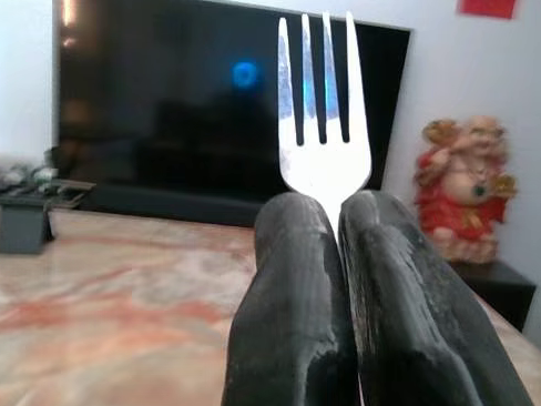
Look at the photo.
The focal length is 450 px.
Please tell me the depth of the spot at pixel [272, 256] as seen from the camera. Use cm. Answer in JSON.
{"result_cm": 7.4}

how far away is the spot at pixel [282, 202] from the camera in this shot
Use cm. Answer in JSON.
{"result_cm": 9.2}

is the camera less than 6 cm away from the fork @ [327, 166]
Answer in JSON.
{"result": false}

